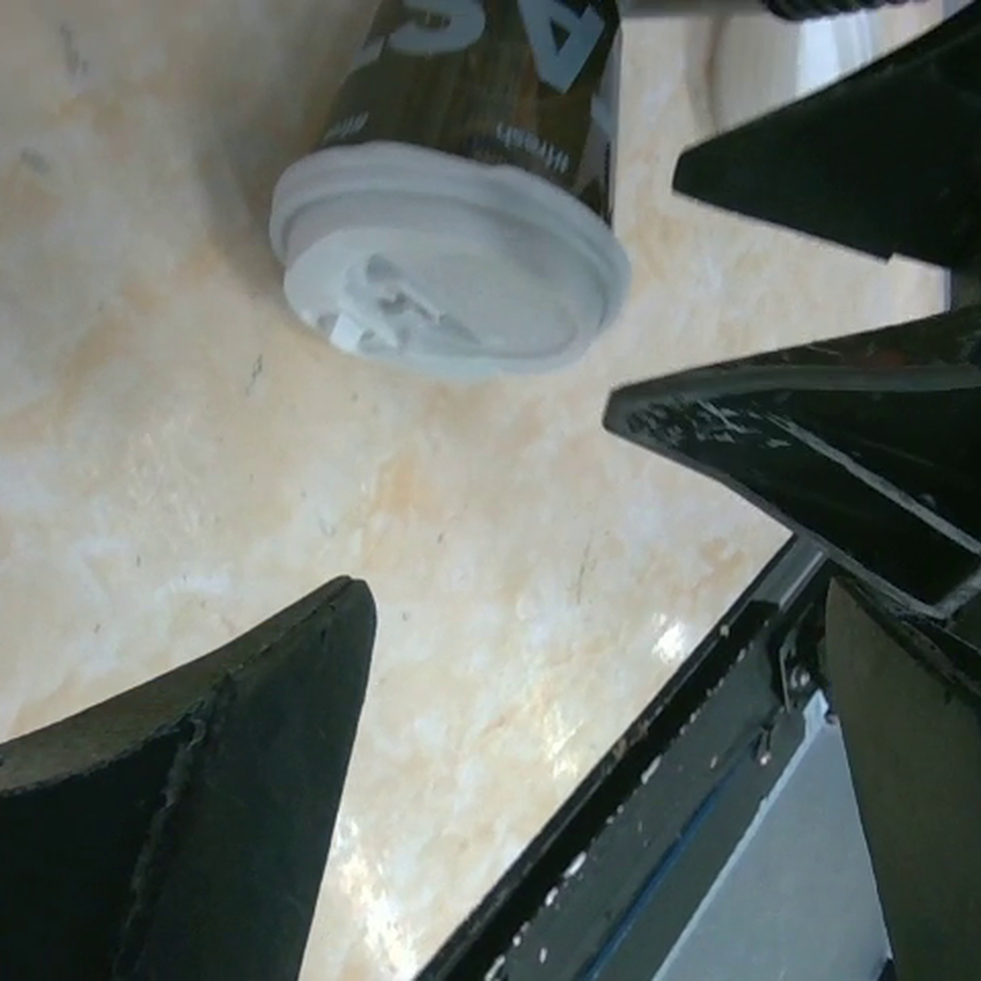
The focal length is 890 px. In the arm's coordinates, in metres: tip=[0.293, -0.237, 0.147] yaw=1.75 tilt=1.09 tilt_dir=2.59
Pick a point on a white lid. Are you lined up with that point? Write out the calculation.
White lid: pixel (458, 270)
Where the gripper would land if it went straight down: (194, 518)
Error right in the picture ≈ 0.031 m
Error up in the picture ≈ 0.061 m
Picture right, in the arm's axes = (cos(yaw), sin(yaw)) = (cos(1.75), sin(1.75)) = (-0.178, 0.984)
Picture up, in the arm's axes = (-sin(yaw), cos(yaw)) = (-0.984, -0.178)
Move = error right · picture right + error up · picture up = 0.031 · (-0.178, 0.984) + 0.061 · (-0.984, -0.178) = (-0.066, 0.020) m
Target = tip + move = (0.293, -0.237) + (-0.066, 0.020) = (0.227, -0.217) m
Length of the move = √((-0.066)² + 0.020²) = 0.069 m
Lined up (within 0.02 m)? 0.069 ≥ 0.02, so no
